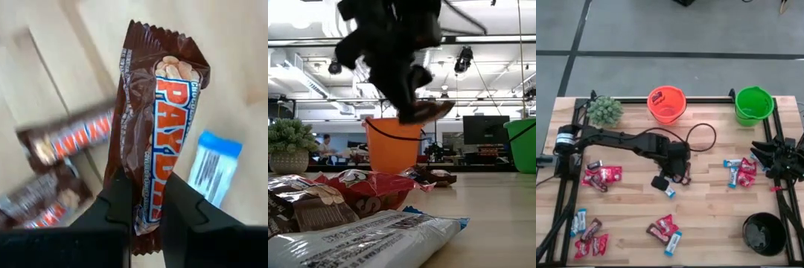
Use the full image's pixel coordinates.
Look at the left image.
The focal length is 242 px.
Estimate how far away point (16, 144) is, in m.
0.201
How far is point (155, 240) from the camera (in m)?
0.094
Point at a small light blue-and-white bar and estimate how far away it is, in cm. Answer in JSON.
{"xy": [213, 167], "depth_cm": 18.1}
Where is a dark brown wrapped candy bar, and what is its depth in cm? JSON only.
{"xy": [161, 127], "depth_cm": 8.2}
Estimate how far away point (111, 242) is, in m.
0.036
